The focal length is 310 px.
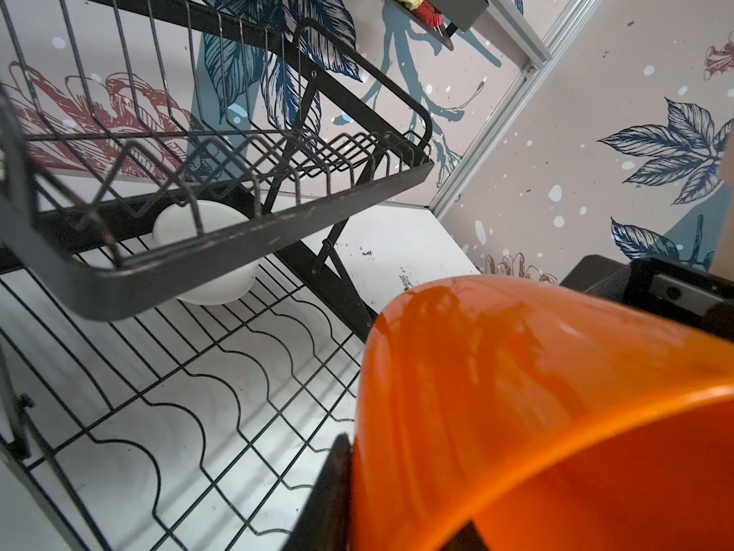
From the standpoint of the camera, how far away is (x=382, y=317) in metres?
0.109

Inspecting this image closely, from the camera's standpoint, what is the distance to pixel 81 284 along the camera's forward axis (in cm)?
7.5

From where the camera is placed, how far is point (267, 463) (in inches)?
10.79

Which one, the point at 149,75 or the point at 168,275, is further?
the point at 149,75

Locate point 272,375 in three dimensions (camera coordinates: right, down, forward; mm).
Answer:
(-95, 95, 325)

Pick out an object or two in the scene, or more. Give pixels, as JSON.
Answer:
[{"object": "white bowl", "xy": [222, 288]}]

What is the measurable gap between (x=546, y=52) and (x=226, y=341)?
0.795m

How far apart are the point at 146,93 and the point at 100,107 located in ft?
0.175

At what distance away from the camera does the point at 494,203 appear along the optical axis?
804 millimetres

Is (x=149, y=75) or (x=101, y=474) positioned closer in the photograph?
(x=101, y=474)

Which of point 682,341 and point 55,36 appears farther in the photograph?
point 55,36

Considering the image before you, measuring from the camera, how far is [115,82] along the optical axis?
0.386 m

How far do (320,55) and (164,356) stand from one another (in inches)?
17.62

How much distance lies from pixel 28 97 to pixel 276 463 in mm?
457

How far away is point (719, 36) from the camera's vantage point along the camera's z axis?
48.0cm

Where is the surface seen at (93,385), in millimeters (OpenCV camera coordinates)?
(-210, 79, 252)

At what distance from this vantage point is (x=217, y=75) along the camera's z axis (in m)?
0.433

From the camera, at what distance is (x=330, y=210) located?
5.83 inches
